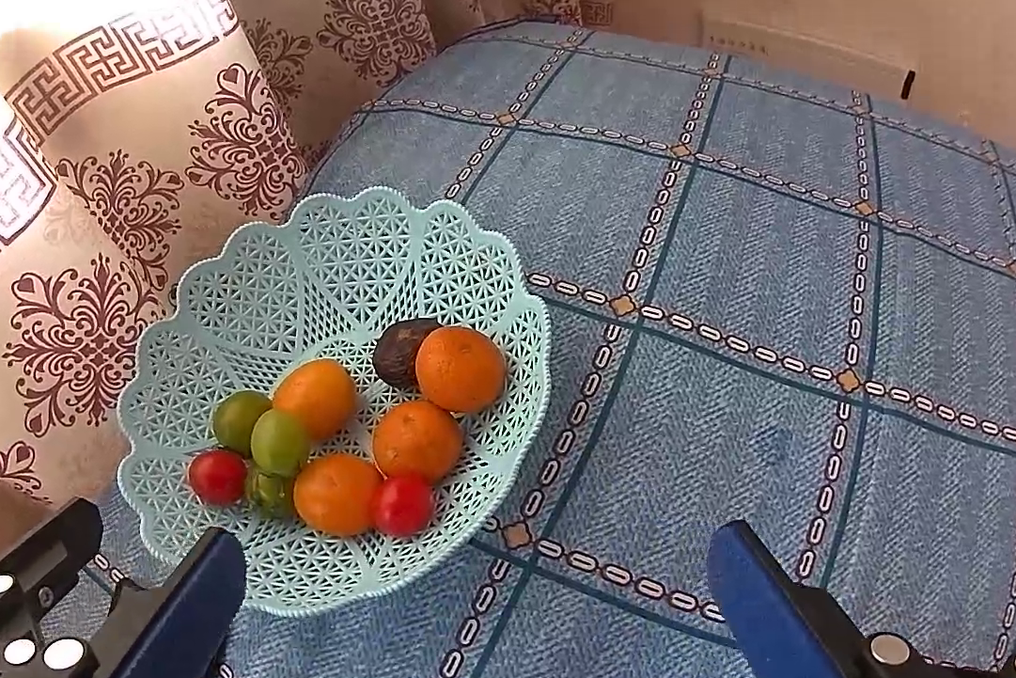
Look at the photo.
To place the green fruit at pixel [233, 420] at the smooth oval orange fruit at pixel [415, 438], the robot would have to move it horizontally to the right in the image.
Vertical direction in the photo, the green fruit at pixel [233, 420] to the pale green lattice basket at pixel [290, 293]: up.
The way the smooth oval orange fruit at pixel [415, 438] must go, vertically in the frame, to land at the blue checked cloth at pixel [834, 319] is up.
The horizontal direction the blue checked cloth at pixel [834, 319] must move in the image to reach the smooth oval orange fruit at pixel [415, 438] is left.
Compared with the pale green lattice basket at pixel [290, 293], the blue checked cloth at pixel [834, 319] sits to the right in the photo.
